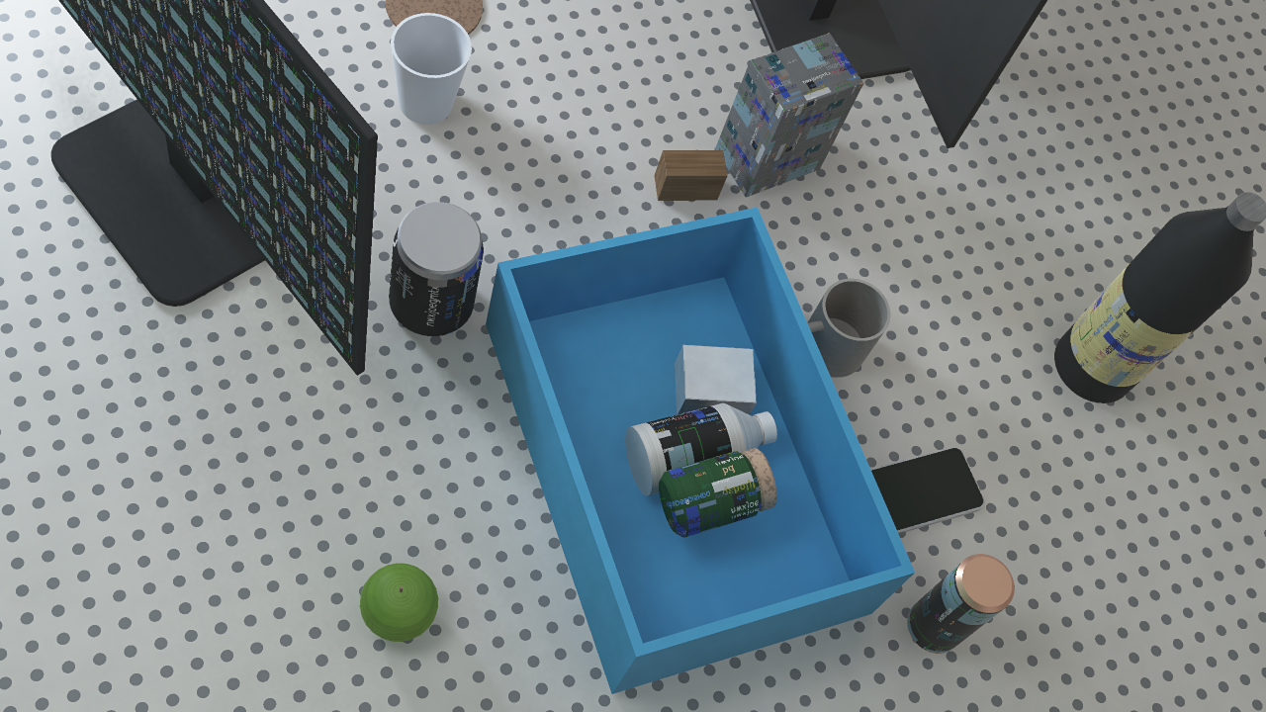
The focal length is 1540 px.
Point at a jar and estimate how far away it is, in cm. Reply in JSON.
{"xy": [717, 491], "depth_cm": 136.2}
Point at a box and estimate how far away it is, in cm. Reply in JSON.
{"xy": [714, 378], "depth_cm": 147.0}
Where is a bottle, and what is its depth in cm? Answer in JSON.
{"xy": [692, 440], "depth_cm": 141.0}
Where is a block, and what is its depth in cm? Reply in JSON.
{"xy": [690, 175], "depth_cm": 156.7}
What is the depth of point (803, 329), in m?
1.42
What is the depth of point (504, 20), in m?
1.67
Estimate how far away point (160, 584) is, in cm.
133.4
